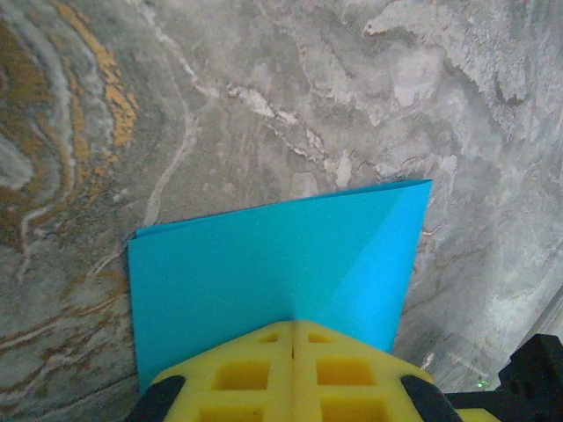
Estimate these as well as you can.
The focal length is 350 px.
For this image, determine the depth of the surface at (x=336, y=207). Roughly is fine. Answer in a sentence. The depth of the surface at (x=336, y=207) is 3 inches.
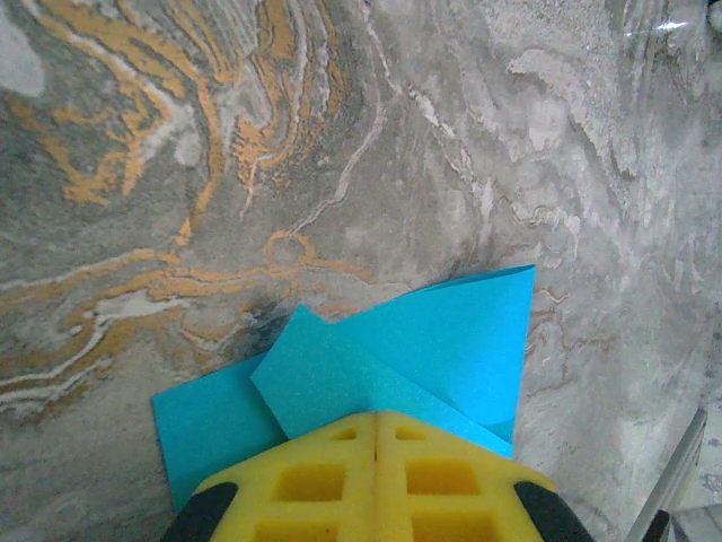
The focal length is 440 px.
For this image, determine the depth of the surface at (x=300, y=394). Roughly is fine. Answer in a sentence. The depth of the surface at (x=300, y=394) is 3 inches.
